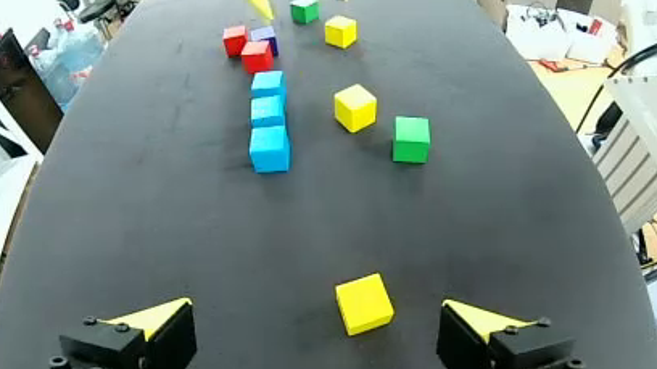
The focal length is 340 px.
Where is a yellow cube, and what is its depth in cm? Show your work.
Position in the image: (364, 306)
Endpoints: (340, 312), (388, 296)
Span in the image = sqrt((388 - 340)^2 + (312 - 296)^2) = 51 px
Real span ≈ 3.2 cm
Depth = focal length * real span / span in the image = 340 * 3.2 / 51 = 21.3 cm
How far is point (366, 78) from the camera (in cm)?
38.1
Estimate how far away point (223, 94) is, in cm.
38.7
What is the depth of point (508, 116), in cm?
33.1
